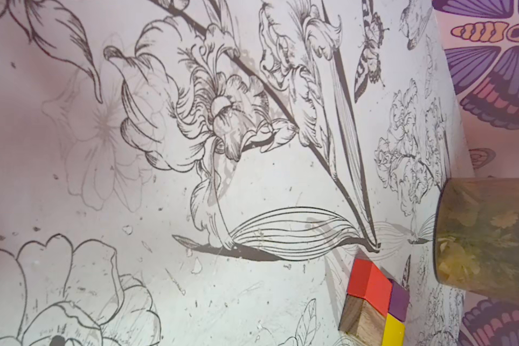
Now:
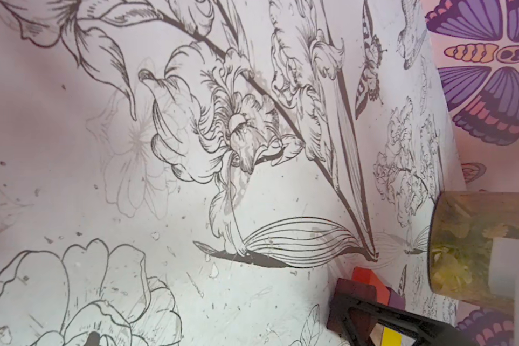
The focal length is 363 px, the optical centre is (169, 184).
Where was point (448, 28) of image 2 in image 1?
[455, 6]
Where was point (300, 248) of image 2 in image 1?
[295, 240]
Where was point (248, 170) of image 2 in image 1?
[235, 157]
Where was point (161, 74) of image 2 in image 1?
[131, 52]
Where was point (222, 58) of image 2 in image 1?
[203, 35]
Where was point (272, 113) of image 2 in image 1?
[261, 95]
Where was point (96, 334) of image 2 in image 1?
[61, 339]
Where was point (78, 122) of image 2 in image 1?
[32, 104]
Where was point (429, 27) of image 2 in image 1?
[435, 5]
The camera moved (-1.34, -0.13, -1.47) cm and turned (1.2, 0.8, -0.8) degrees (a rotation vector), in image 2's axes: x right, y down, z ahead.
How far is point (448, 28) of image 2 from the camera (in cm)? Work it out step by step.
Match in image 1: (455, 6)
Lens distortion: small, but non-square pixels can throw off triangulation
Estimated depth ≈ 47.0 cm
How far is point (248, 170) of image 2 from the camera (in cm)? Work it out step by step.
Match in image 1: (235, 157)
Lens distortion: small
Without the rotation = (235, 157) rotated by (-1.2, -0.8, 0.8) degrees = (230, 166)
Shift in x = 230 − 248 = -18 px
Pixels from centre = 230 − 169 = 61 px
Depth = (focal length × move right − pixels from centre × move ahead) ÷ shift = (363 × (-1.34) − 61 × (-1.47)) ÷ (-18) = (-486.42 − (-89.67)) ÷ (-18) = -396.75 ÷ (-18) = 22.0 cm
